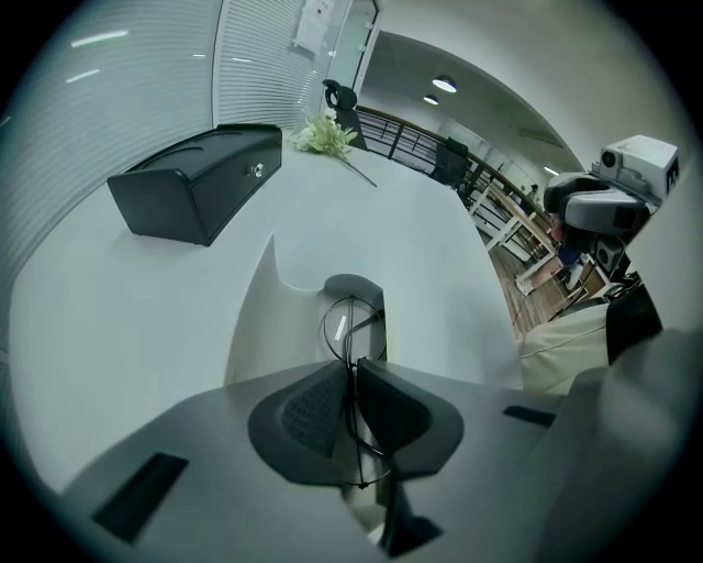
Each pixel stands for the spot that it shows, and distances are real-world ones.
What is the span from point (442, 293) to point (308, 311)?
0.536 feet

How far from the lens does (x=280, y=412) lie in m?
0.05

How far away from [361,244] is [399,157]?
351.9 cm

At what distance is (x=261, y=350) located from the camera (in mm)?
113

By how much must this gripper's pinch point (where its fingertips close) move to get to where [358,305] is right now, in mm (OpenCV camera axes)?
(-4, -28, 48)

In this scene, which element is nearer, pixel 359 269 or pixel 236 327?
pixel 236 327

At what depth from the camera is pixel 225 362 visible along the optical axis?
98 mm

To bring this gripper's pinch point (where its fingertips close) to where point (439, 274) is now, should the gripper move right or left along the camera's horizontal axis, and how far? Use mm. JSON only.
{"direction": "right", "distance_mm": 112}

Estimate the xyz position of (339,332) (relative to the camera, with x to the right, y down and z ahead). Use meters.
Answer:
(-0.013, 0.046, 0.138)

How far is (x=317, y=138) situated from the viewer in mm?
350

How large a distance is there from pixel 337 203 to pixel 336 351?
22.3 centimetres

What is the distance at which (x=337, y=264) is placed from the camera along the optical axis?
18.1 cm

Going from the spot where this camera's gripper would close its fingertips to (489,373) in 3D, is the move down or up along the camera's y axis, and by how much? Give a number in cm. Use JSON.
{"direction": "down", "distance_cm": 5.6}

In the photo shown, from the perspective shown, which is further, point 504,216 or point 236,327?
point 504,216

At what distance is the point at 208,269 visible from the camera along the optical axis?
0.441ft

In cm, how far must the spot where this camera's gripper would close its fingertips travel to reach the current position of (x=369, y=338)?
3.2

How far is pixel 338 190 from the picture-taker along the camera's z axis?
0.938 feet

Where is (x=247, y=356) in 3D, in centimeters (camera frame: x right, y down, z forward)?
(-8.1, 5.9, 10.7)

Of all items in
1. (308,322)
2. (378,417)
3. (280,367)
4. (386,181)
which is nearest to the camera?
(378,417)

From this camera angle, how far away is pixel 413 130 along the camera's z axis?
2.40 metres

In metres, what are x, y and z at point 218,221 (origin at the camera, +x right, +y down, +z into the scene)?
(-0.155, -0.065, 0.151)

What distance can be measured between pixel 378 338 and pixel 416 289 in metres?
0.08

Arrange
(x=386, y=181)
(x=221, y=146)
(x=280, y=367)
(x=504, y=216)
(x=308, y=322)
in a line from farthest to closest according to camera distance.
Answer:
1. (x=504, y=216)
2. (x=386, y=181)
3. (x=221, y=146)
4. (x=308, y=322)
5. (x=280, y=367)

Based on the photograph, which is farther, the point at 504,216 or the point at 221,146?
the point at 504,216

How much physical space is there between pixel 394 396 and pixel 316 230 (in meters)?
0.19

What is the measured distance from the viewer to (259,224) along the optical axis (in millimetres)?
186

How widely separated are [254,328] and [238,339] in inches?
0.59
